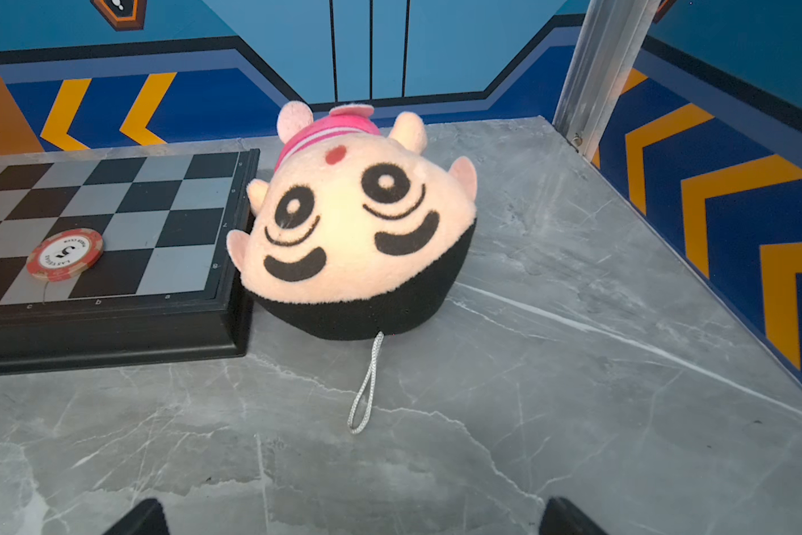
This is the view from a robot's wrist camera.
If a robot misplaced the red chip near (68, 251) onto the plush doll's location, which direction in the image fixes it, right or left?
Left
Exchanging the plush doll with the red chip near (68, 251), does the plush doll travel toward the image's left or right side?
Left
